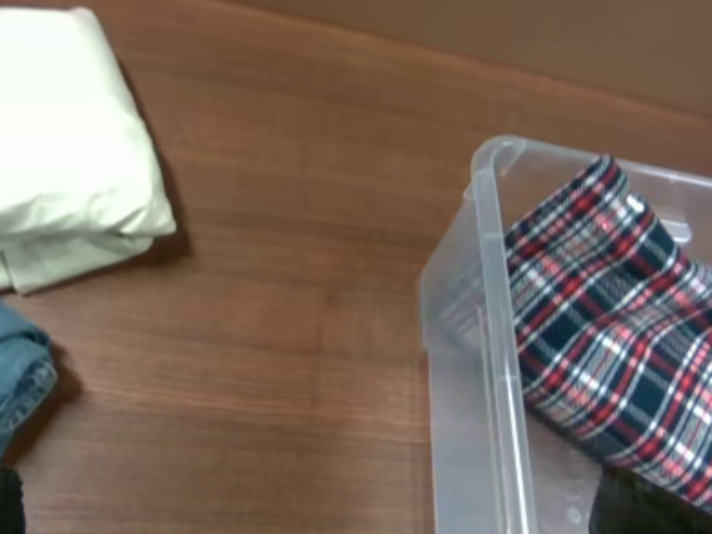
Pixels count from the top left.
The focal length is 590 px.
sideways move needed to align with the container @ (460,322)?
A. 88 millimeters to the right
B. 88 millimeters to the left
A

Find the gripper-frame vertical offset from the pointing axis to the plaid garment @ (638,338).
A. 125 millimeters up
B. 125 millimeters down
B

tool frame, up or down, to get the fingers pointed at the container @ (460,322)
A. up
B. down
B

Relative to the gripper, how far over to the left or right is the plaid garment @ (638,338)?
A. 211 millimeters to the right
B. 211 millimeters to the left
A

